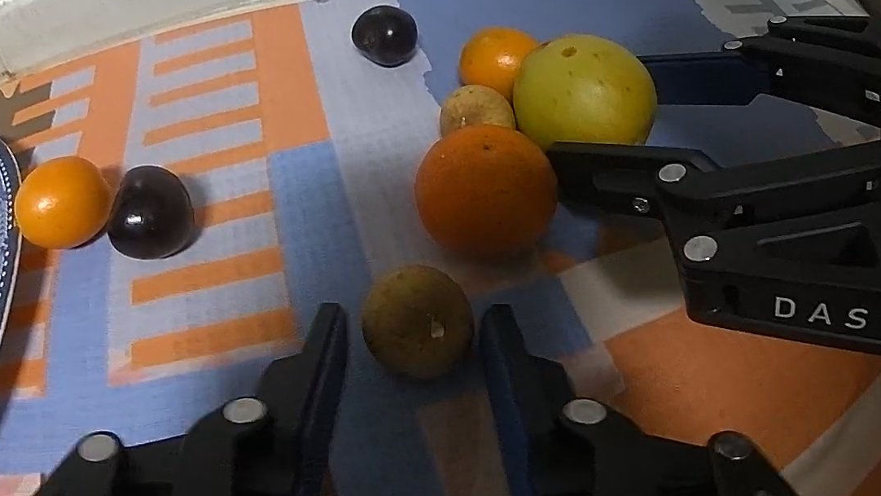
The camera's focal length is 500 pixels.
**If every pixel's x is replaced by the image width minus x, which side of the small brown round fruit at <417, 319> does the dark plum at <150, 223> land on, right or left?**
right

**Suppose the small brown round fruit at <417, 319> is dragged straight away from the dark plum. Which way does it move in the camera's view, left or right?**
right

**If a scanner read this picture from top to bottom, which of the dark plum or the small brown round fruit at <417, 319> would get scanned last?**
the small brown round fruit

